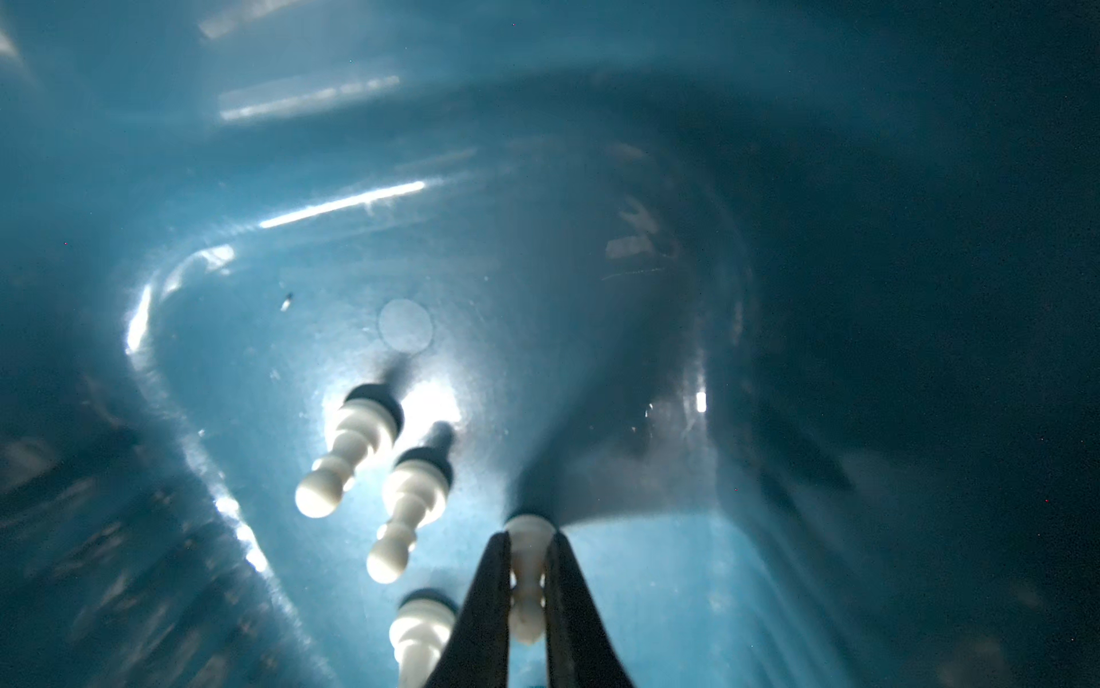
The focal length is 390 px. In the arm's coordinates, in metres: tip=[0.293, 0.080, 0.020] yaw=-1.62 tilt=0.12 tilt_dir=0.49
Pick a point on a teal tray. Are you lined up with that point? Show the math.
Teal tray: pixel (239, 333)
Spot straight below the gripper: (526, 555)
Gap right in the image: about -0.065 m
Gap up in the image: about 0.051 m
Image right, in the arm's axes = (cos(yaw), sin(yaw)) = (cos(-1.62), sin(-1.62)) = (-0.049, -0.999)
Image up, in the arm's axes = (-sin(yaw), cos(yaw)) = (0.999, -0.049)
Move = gap right * image right + gap up * image up = -0.065 * (-0.049, -0.999) + 0.051 * (0.999, -0.049) = (0.054, 0.062) m
Goal = tip + move = (0.293, 0.080) + (0.054, 0.062) = (0.347, 0.142) m
Length of the move = sqrt(0.054^2 + 0.062^2) = 0.082 m
Lined up (within 0.02 m)? 0.082 >= 0.02, so no
